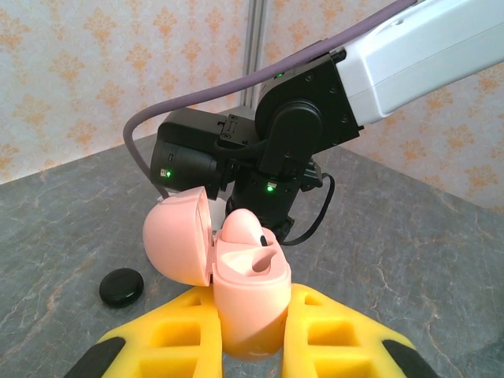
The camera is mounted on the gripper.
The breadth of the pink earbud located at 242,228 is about twelve millimetres.
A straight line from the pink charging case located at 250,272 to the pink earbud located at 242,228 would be sixteen millimetres long.
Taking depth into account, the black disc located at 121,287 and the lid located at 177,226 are three hundred thirty millimetres apart.
